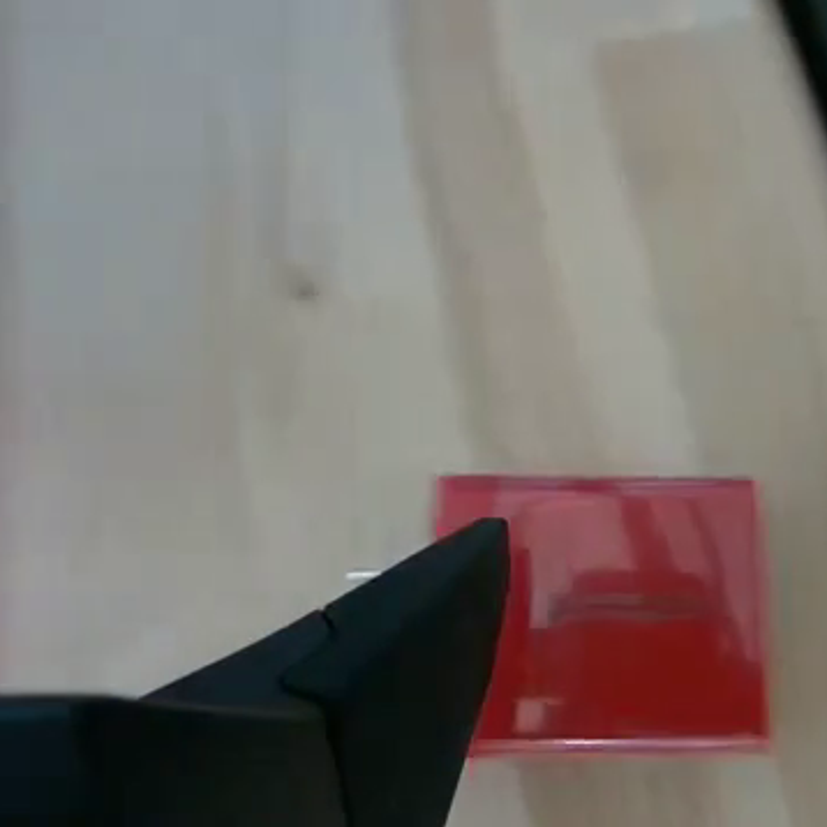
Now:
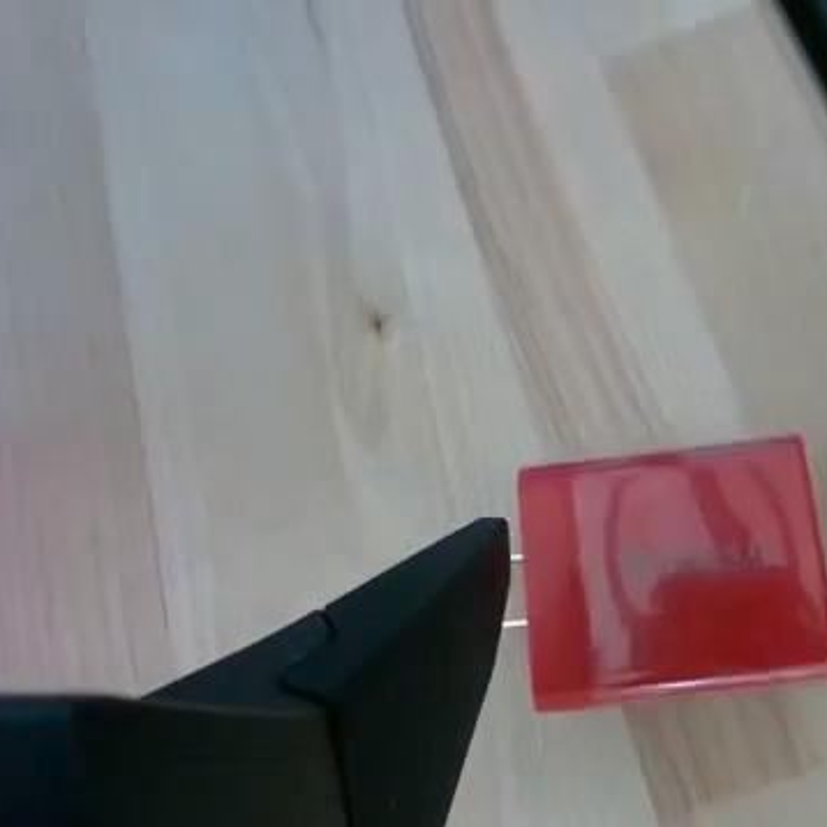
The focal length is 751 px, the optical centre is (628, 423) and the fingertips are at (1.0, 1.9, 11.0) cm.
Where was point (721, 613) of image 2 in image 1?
[642, 664]
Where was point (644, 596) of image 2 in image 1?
[558, 637]
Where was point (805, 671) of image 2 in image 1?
[729, 740]
